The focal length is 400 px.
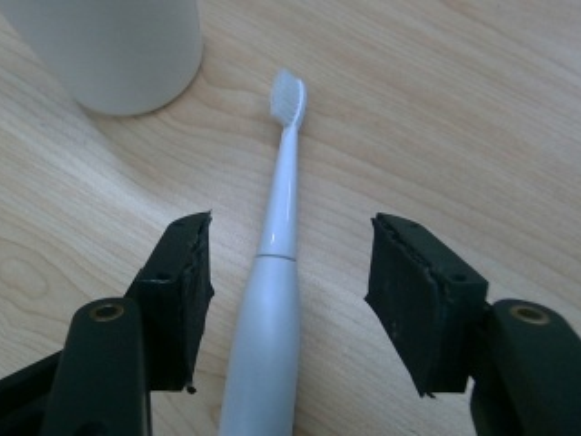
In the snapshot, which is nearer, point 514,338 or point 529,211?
point 514,338

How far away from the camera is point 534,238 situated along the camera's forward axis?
17.2 centimetres

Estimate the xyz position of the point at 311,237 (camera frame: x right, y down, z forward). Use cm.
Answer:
(0.8, 0.8, 16.7)

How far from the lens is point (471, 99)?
0.191m

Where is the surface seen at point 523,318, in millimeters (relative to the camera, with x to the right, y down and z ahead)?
(39, 17, 69)

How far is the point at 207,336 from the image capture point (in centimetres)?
15.3

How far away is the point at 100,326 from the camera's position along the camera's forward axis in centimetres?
6.2

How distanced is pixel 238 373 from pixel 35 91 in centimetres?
16.2

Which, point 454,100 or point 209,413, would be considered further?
point 454,100

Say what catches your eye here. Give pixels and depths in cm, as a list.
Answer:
- electric toothbrush (273, 300): 14.1 cm

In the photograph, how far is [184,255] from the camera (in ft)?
0.259

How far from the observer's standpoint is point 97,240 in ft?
0.528

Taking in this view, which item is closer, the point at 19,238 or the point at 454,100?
the point at 19,238

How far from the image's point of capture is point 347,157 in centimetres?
17.9

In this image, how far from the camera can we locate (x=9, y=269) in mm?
155

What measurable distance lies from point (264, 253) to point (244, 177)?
3.9 cm

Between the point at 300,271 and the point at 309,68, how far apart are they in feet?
0.324

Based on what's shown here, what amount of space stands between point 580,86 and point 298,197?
144mm
